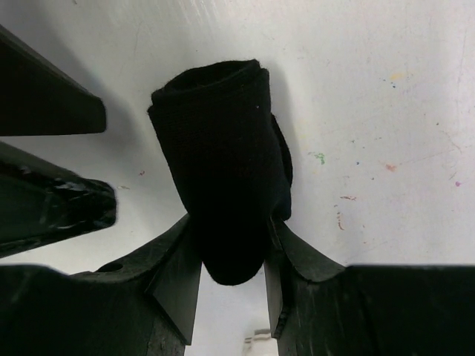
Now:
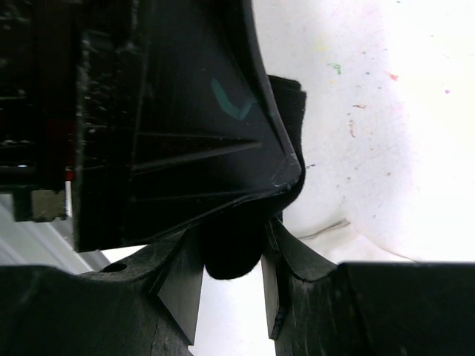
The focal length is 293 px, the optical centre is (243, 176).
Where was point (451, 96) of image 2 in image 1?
[463, 189]
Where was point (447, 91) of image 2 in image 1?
[457, 183]
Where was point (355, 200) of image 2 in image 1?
hidden
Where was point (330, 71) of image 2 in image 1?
[312, 161]
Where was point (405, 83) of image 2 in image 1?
[405, 174]
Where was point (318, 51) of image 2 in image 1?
[297, 139]
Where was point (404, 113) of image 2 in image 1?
[403, 206]
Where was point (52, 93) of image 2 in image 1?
out of view
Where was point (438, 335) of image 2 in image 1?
on the gripper
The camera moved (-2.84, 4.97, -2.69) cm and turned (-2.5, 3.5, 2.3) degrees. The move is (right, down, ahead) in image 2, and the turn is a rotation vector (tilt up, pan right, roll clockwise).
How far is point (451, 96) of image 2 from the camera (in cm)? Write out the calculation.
Match in image 1: (463, 189)
Lens distortion: small
Without the rotation = (463, 189) rotated by (2.5, -3.5, -2.3) degrees = (436, 168)
Parallax in y = 168 − 96 = 72 px
Pixels from centre = 168 − 176 = -8 px
Depth = (focal length × move down − pixels from centre × move ahead) ÷ parallax = (293 × 4.97 − (-8) × (-2.69)) ÷ 72 = (1456.21 − 21.52) ÷ 72 = 1434.69 ÷ 72 = 19.9 cm
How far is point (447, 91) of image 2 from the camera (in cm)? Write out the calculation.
Match in image 1: (457, 183)
Lens distortion: small
Without the rotation = (457, 183) rotated by (2.5, -3.5, -2.3) degrees = (431, 162)
Parallax in y = 162 − 91 = 71 px
Pixels from centre = 162 − 176 = -14 px
Depth = (focal length × move down − pixels from centre × move ahead) ÷ parallax = (293 × 4.97 − (-14) × (-2.69)) ÷ 71 = (1456.21 − 37.66) ÷ 71 = 1418.55 ÷ 71 = 20.0 cm
